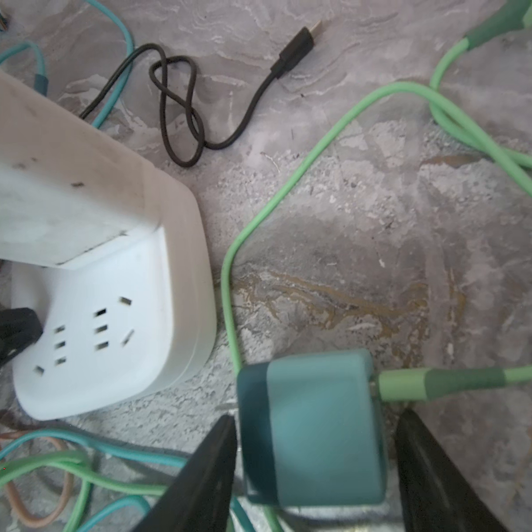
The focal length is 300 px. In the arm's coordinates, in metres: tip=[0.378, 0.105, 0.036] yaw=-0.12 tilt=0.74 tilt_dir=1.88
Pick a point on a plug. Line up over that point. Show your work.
Plug: pixel (301, 45)
Going straight down, the gripper lands at: (305, 430)
Offset right in the picture ≈ -0.006 m
Offset up in the picture ≈ 0.147 m
Picture right, in the arm's axes = (cos(yaw), sin(yaw)) = (cos(-0.12), sin(-0.12)) = (0.993, -0.120)
Picture up, in the arm's axes = (-sin(yaw), cos(yaw)) = (0.120, 0.993)
Move = offset right × picture right + offset up × picture up = -0.006 × (0.993, -0.120) + 0.147 × (0.120, 0.993) = (0.012, 0.147) m
New position = tip + move = (0.378, 0.105) + (0.012, 0.147) = (0.390, 0.252) m
Length of the move = √(0.012² + 0.147²) = 0.147 m
Lined up to begin with (within 0.02 m)? 0.147 ≥ 0.02, so no
